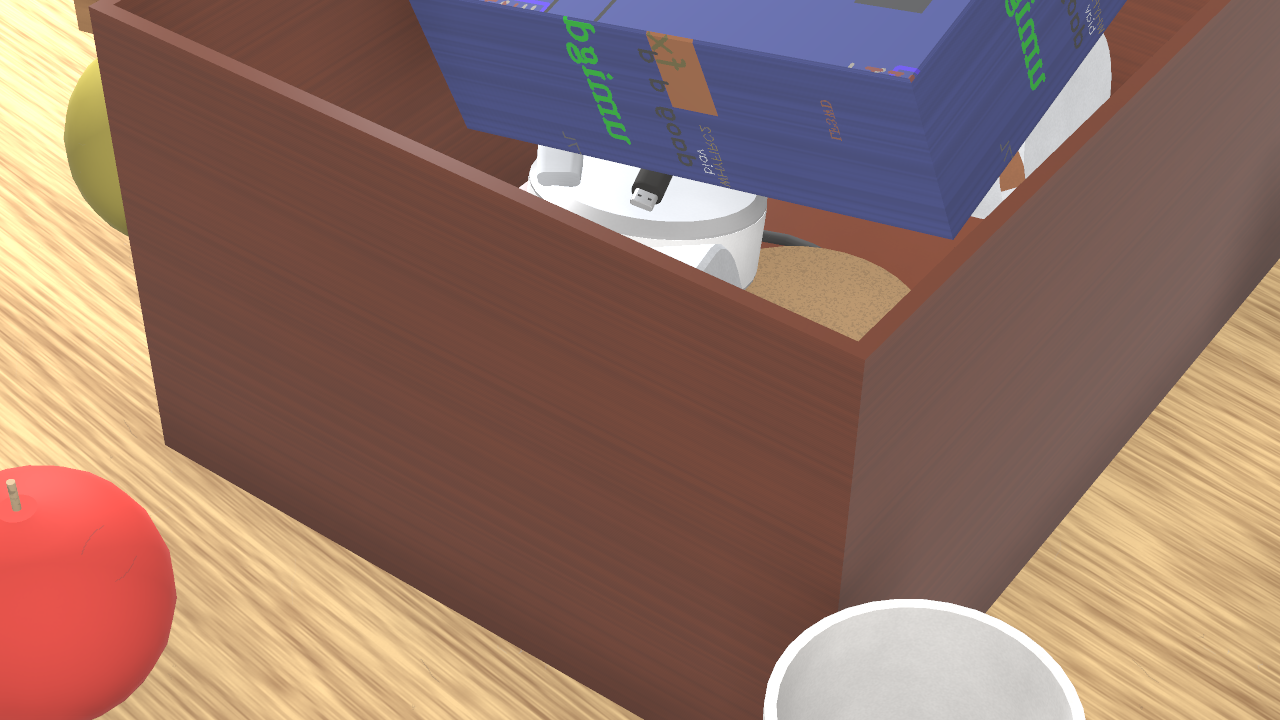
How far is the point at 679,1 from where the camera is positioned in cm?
64.4

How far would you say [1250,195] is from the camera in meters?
0.734

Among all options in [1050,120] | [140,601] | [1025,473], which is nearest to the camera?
[140,601]

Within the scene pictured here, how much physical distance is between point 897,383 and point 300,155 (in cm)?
18.1

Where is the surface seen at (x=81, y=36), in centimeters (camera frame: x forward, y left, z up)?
(91.7, 24.0, 13.9)

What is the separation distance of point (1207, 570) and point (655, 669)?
19.1 centimetres

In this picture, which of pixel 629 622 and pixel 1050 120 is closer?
pixel 629 622

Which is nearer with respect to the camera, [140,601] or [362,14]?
[140,601]

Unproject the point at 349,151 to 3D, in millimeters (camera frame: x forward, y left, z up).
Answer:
(573, 78, 56)

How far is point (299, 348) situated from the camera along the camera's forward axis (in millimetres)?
639

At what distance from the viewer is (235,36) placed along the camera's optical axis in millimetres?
661

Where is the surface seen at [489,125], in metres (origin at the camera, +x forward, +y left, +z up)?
(0.727, 0.051, 0.080)

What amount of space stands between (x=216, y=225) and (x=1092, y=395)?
27.4cm

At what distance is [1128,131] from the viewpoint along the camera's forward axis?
0.592m

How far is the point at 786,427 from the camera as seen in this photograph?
525 millimetres

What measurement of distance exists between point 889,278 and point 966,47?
18.3cm

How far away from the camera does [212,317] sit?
659mm

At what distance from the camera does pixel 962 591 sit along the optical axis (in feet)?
2.089

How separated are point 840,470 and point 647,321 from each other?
2.41 inches

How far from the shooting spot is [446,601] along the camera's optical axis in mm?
664

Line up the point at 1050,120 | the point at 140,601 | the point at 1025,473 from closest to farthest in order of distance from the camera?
the point at 140,601, the point at 1025,473, the point at 1050,120

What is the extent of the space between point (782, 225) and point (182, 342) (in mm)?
247

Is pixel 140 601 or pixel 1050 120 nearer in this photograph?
pixel 140 601
